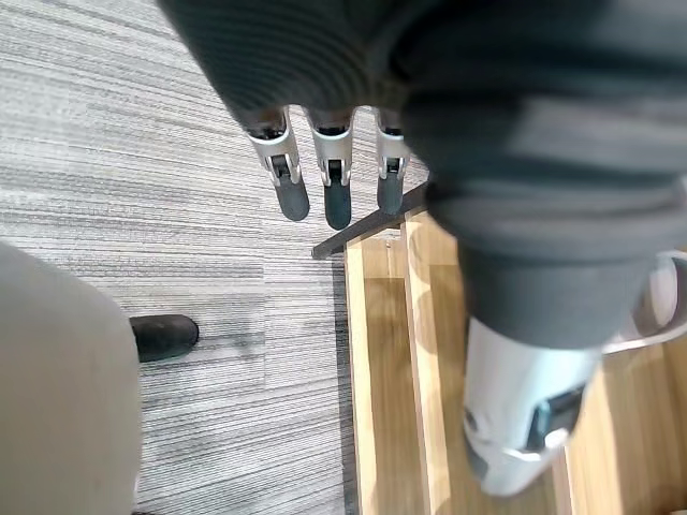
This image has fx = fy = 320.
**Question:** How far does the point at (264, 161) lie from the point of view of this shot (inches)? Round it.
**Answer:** 5 inches

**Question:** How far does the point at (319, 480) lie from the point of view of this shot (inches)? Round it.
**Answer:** 23 inches

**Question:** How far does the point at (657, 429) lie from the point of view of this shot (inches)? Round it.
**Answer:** 12 inches

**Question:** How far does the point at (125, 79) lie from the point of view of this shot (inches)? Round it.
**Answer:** 21 inches

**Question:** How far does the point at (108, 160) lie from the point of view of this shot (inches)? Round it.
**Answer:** 20 inches

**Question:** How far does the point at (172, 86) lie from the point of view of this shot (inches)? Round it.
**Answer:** 22 inches

